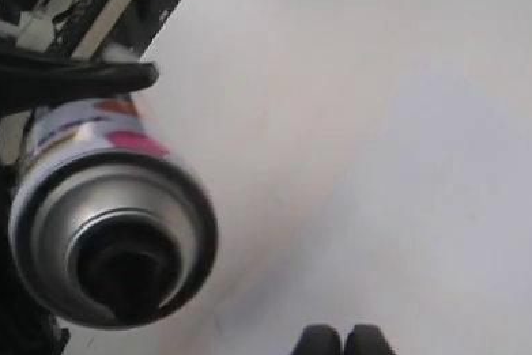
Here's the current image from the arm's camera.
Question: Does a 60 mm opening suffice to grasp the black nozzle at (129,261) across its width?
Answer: Yes

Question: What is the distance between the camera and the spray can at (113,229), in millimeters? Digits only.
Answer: 195

